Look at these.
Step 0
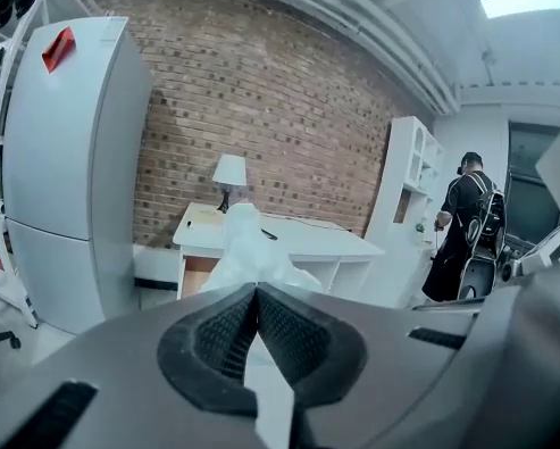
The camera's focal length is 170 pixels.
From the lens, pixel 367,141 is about 1.524 m away.
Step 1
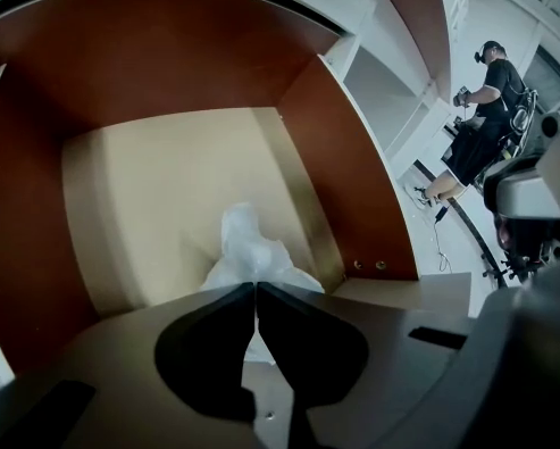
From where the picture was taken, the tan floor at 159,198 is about 0.122 m away.
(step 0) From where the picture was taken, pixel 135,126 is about 0.619 m away.
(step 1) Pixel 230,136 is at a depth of 0.164 m.
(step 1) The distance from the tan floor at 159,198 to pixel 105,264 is 0.072 m.
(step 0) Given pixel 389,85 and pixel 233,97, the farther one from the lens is pixel 389,85.
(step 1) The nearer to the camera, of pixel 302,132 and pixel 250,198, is pixel 250,198.
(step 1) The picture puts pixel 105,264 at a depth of 0.094 m.
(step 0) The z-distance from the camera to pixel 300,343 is 0.077 m.
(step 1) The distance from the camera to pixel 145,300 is 0.109 m.
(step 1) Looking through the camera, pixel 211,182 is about 0.149 m away.
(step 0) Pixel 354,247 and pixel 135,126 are 1.438 m apart.
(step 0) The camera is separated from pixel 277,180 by 1.275 m.
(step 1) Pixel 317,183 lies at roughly 0.207 m from the camera.
